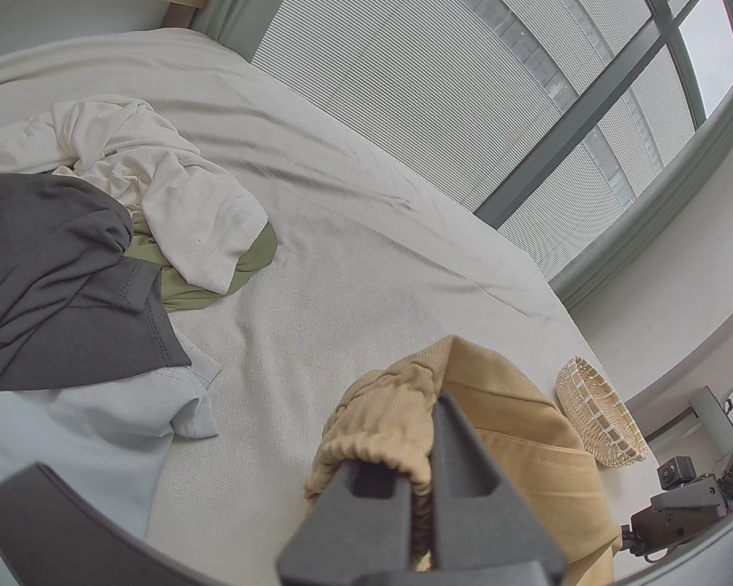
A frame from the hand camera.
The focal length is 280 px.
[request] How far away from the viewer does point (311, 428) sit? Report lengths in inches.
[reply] It's roughly 9.1 in from the lens.
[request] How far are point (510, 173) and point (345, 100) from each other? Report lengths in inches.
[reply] Roughly 35.8 in.
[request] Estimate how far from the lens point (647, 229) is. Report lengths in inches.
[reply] Point (647, 229) sits about 47.0 in away.
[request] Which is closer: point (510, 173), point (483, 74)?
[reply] Point (483, 74) is nearer.
